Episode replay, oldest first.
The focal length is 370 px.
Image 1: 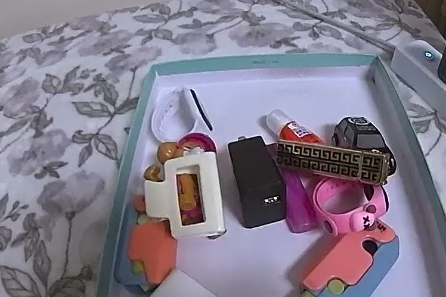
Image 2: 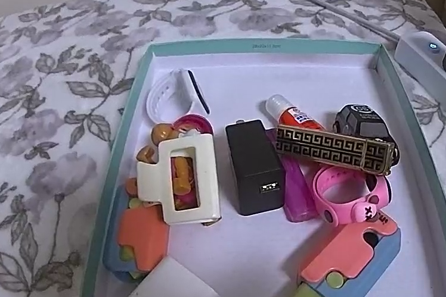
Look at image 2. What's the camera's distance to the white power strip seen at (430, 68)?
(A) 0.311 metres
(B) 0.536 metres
(A)
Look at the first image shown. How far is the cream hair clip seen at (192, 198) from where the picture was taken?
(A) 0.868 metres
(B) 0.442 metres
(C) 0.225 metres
(C)
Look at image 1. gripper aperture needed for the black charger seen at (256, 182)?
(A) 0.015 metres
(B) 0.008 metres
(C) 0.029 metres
(C)
